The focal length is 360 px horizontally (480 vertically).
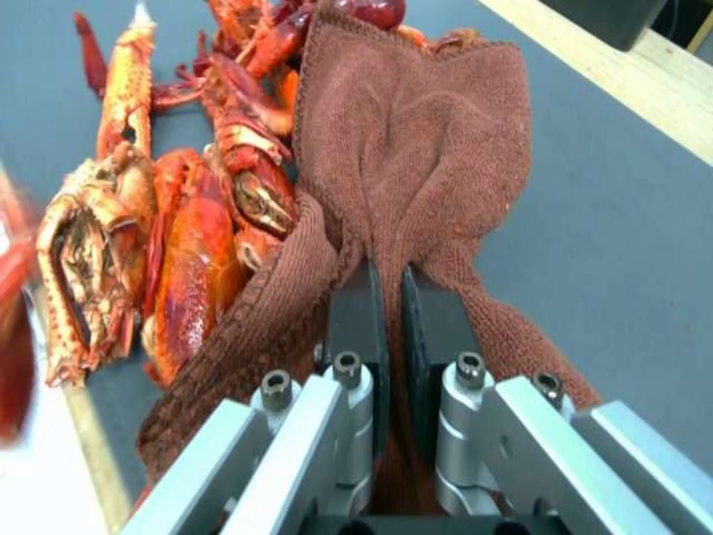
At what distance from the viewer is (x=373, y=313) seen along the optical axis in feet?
0.34

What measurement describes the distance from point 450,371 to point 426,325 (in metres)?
0.01

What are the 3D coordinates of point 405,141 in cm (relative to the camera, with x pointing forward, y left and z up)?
(15.1, -2.0, 4.0)

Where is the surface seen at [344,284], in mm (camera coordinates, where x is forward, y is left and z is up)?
(115, 4, -4)

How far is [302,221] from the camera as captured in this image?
0.434ft

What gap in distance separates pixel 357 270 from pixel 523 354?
0.06m

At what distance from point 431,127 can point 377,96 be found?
2.6cm

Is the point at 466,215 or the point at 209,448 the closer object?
the point at 209,448

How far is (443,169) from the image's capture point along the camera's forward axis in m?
0.14

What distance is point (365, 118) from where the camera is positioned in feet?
0.50

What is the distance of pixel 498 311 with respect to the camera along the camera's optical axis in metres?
0.12

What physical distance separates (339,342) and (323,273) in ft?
0.11

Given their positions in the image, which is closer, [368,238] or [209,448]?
[209,448]

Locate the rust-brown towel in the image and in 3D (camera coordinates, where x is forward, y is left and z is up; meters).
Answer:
(416,141), at (0.149, -0.025, 0.039)

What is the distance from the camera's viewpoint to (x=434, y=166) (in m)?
0.14

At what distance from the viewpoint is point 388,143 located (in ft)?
0.50

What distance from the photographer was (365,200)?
0.14m

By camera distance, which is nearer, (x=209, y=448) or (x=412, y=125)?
(x=209, y=448)
